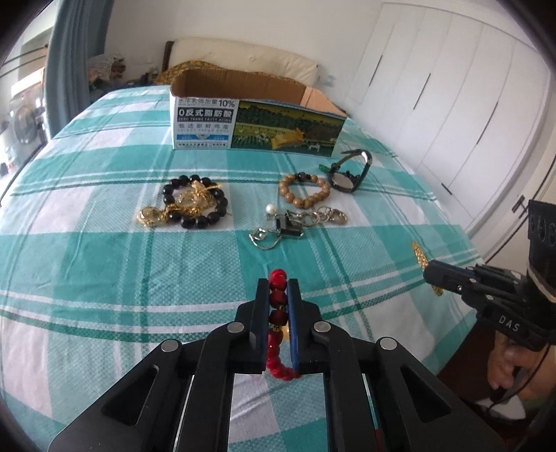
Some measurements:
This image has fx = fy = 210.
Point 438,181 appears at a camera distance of 59 inches.
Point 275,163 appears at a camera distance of 12 inches.
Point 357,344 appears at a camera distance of 3 inches.
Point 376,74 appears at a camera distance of 75 inches.
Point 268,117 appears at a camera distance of 11 inches.
